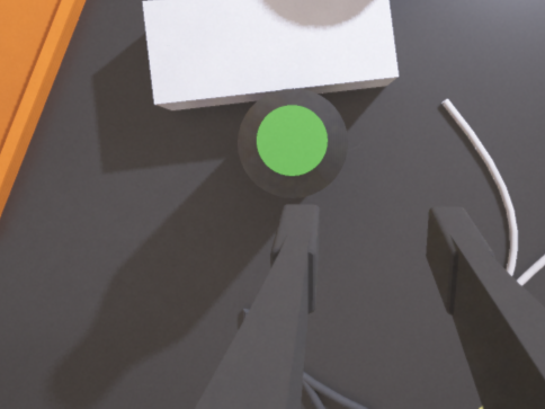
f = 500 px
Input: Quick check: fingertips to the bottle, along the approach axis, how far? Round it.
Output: Approximately 10 cm.
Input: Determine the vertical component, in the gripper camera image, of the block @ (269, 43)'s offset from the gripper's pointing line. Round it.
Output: Up 3 cm.
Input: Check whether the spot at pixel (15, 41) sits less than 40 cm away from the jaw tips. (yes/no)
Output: Yes.
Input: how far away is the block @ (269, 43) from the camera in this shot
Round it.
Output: Approximately 30 cm.
